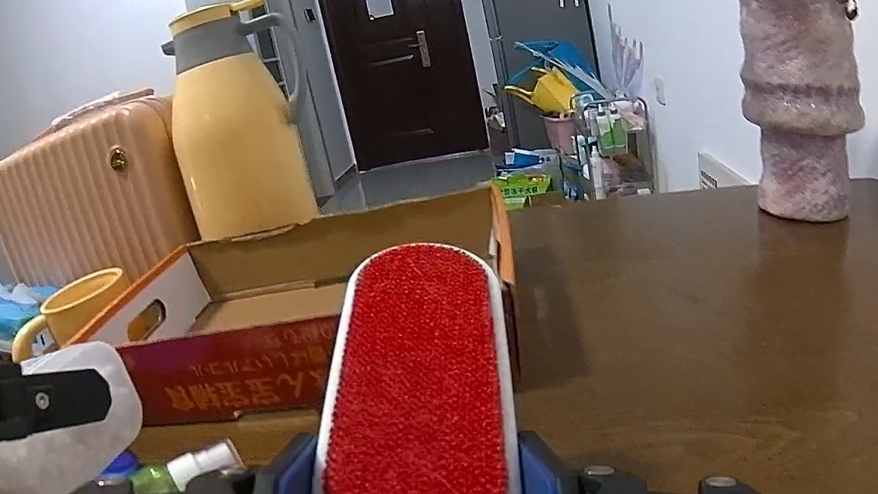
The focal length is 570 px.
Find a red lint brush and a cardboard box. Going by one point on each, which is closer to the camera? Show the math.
Red lint brush: pixel (416, 471), depth ≈ 12.2 cm
Cardboard box: pixel (227, 331), depth ≈ 32.8 cm
Compare the depths: 12.2 < 32.8
Closer to the camera: red lint brush
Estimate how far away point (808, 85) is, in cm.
39.3
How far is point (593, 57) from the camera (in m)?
2.656
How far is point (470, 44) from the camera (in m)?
4.236
